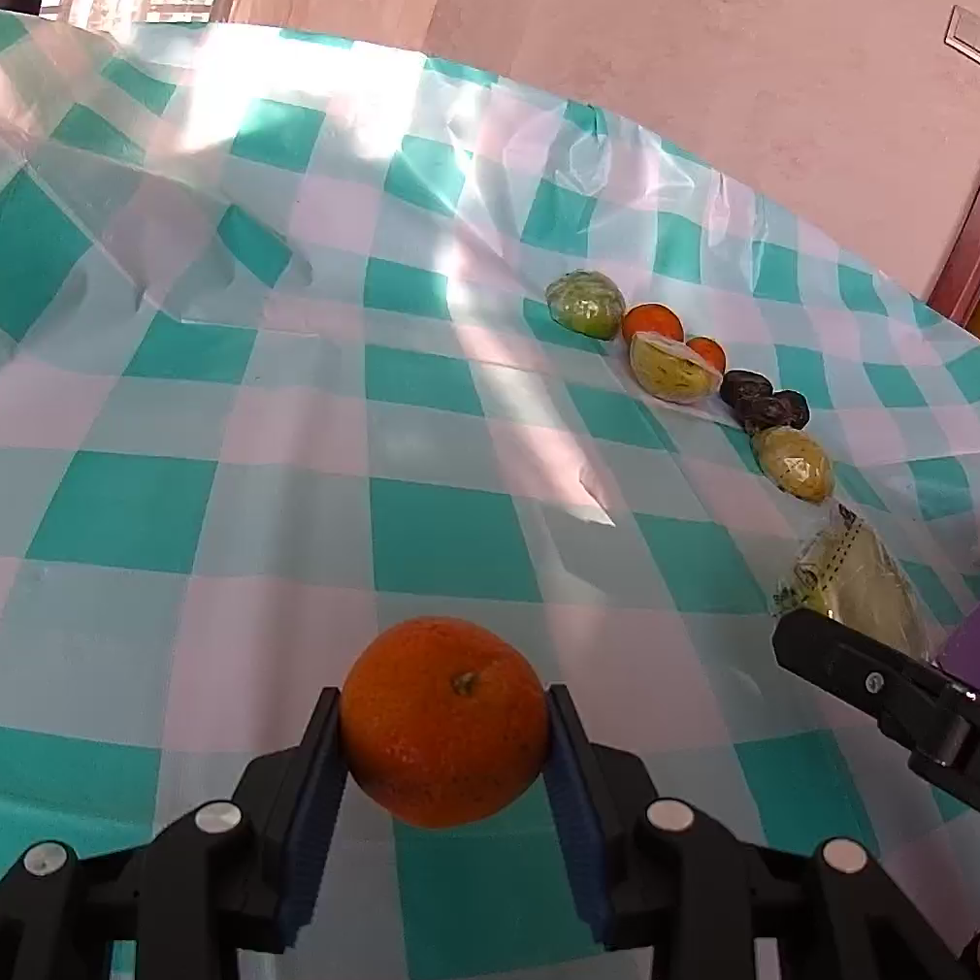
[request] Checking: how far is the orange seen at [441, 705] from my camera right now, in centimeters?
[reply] It's roughly 9.9 cm from the lens.
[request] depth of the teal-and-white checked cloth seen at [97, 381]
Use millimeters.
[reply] Looks like 220 mm.
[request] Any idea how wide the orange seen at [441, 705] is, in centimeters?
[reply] Just about 3.7 cm.
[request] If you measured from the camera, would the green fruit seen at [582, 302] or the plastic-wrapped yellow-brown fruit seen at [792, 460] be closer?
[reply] The plastic-wrapped yellow-brown fruit, it seems.
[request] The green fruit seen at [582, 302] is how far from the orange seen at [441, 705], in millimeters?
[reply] Approximately 363 mm.
